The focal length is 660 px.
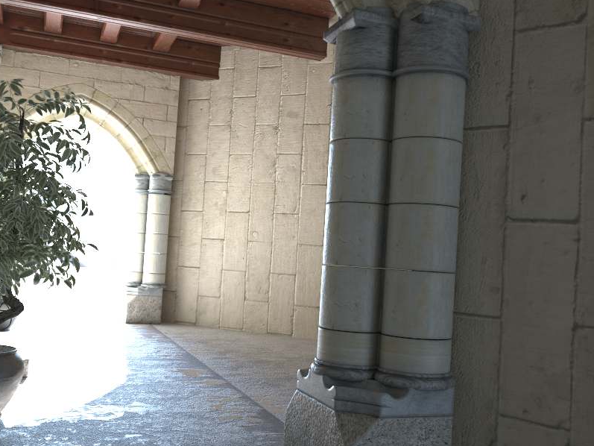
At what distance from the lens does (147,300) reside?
25.0 feet

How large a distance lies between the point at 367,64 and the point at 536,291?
0.99 metres

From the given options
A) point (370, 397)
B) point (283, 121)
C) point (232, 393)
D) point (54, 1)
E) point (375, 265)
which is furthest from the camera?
point (283, 121)

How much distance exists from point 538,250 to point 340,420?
2.90 ft

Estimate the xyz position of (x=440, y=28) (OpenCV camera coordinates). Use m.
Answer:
(0.50, -0.67, 2.32)

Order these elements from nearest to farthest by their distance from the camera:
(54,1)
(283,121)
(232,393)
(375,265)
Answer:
1. (375,265)
2. (232,393)
3. (54,1)
4. (283,121)

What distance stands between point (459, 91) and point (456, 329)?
86 cm

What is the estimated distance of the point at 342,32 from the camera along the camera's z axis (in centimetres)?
247

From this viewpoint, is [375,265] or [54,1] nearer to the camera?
[375,265]

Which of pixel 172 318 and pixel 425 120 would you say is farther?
pixel 172 318

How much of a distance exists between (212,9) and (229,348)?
3218mm

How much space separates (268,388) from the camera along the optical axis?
13.9ft

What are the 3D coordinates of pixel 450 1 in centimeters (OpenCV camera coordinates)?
(54, -77, 233)

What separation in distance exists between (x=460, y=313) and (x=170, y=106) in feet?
19.8

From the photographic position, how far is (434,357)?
7.41ft

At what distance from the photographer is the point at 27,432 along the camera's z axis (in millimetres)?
2879

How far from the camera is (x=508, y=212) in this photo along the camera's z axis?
2.33m

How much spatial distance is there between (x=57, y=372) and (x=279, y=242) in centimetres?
349

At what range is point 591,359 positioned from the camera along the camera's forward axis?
6.93 ft

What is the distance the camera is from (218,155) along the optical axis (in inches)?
308

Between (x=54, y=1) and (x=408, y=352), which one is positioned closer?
(x=408, y=352)

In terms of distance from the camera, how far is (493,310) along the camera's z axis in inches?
92.0

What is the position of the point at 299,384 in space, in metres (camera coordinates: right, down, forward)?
(0.01, 0.63, 2.55)
